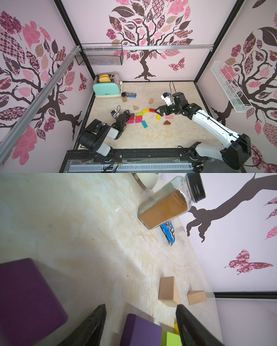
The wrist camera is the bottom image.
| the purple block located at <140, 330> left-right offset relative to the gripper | 2 mm to the right. |
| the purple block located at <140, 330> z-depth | 114 mm. |
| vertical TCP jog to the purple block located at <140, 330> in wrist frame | 37 mm down. |
